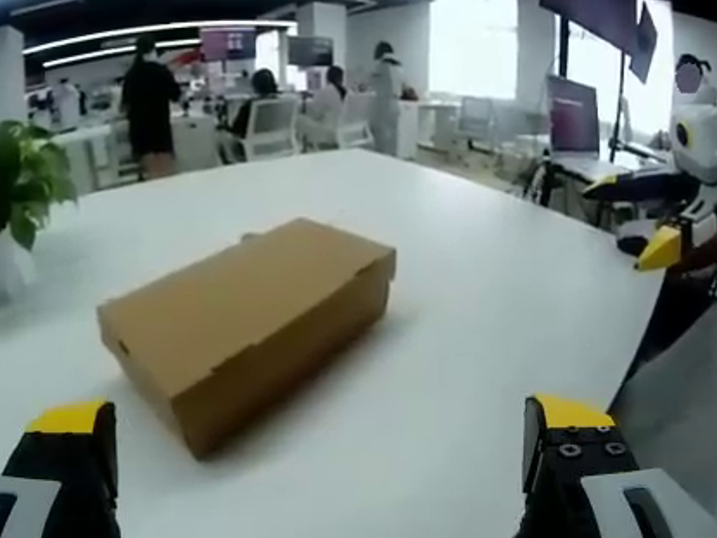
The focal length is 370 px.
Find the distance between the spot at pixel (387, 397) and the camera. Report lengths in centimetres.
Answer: 34.9 centimetres
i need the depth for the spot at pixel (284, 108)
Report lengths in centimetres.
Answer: 266.4 centimetres
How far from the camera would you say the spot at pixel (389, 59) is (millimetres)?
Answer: 3371 millimetres
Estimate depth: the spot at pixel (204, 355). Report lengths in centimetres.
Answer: 25.7 centimetres
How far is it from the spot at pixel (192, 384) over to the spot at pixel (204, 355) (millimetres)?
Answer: 31 millimetres
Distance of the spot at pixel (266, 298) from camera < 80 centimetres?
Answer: yes
